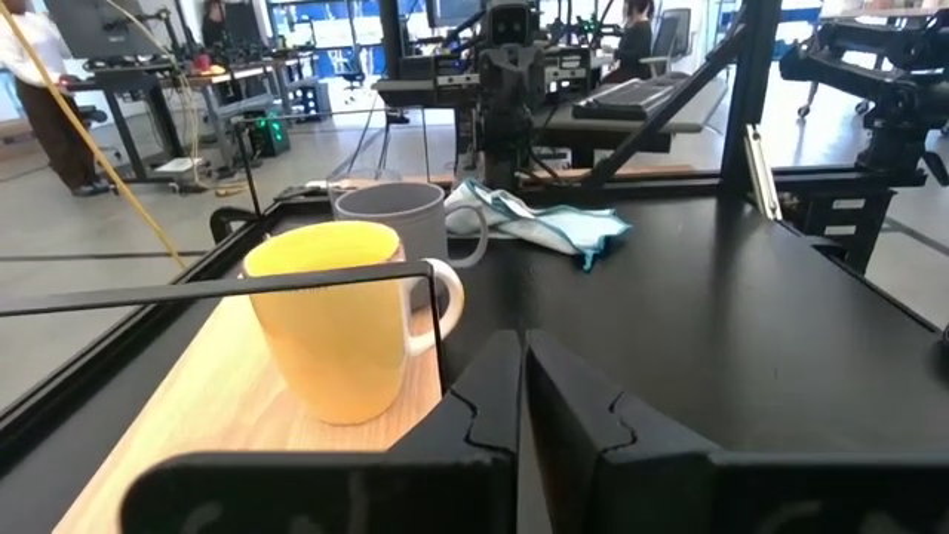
the handle at x=420, y=341 fingertip range (cm): 20
fingertip-to-mug at x=341, y=341 distance (cm): 16
